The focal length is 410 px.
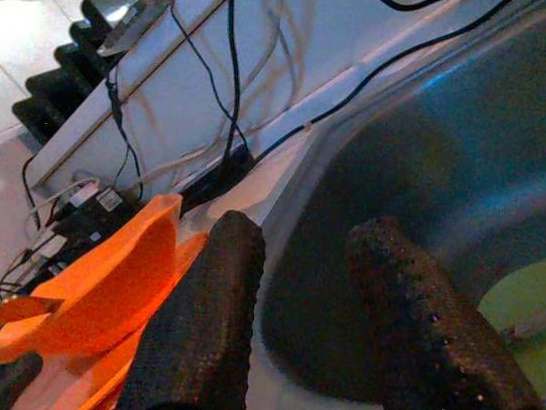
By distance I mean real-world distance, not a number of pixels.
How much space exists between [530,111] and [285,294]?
280mm

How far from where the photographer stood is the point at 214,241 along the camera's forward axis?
86 millimetres

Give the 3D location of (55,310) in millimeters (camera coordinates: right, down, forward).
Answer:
(-136, 66, 251)

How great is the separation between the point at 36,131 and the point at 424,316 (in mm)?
942

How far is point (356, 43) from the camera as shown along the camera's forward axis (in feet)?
1.529

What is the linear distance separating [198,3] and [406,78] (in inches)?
10.96

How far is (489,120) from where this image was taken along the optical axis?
0.367m

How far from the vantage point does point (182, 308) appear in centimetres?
6.6

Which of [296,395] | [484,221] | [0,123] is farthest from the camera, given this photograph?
[0,123]

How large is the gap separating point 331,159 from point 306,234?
108 mm

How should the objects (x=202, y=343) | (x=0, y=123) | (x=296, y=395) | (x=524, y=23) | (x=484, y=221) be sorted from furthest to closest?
(x=0, y=123) → (x=484, y=221) → (x=524, y=23) → (x=296, y=395) → (x=202, y=343)

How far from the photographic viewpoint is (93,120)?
27.27 inches

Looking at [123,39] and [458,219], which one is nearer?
[458,219]

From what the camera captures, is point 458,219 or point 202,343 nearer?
point 202,343

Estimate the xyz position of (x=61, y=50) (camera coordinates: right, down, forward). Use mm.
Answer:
(-382, -280, 722)

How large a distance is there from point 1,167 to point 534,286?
955 millimetres

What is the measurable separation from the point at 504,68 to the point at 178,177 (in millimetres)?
498

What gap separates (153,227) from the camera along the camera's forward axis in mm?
287

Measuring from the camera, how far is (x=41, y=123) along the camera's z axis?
827mm

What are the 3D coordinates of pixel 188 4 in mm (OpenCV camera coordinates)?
(-107, -255, 504)

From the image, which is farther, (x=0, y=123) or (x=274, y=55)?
(x=0, y=123)

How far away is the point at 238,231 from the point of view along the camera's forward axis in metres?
0.091

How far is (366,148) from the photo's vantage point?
1.313ft
